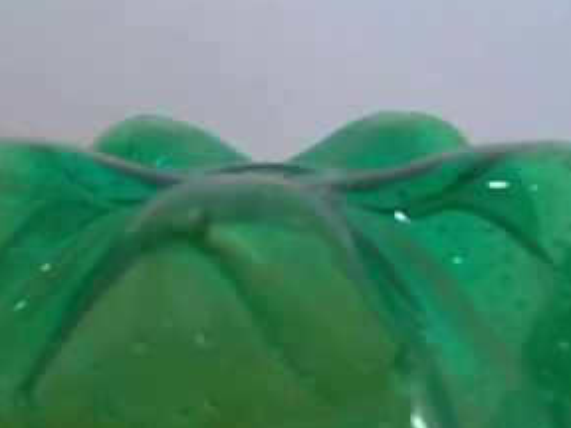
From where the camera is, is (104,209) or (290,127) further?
(290,127)

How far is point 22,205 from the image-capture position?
0.207 ft

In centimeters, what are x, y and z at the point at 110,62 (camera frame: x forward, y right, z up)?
(49.4, -11.4, 9.9)

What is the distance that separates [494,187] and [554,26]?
1.807ft

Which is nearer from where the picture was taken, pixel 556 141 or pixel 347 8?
pixel 347 8

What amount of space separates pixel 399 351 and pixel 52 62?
468mm

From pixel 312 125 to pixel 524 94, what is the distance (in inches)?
6.81

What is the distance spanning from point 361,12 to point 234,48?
89 mm

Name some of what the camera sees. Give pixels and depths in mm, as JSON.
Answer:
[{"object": "green bottle", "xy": [232, 405], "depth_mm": 54}]

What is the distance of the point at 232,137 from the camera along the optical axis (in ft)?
1.858

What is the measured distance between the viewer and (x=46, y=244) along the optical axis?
0.062 m

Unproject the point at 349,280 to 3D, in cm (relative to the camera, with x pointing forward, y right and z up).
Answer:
(5.7, 0.5, -0.5)

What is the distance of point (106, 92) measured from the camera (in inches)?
20.06

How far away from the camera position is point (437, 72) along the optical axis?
0.571 meters

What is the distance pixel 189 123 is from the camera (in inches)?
21.47

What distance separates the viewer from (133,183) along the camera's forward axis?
0.219 feet

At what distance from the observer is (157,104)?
1.729ft

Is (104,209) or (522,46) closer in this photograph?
(104,209)
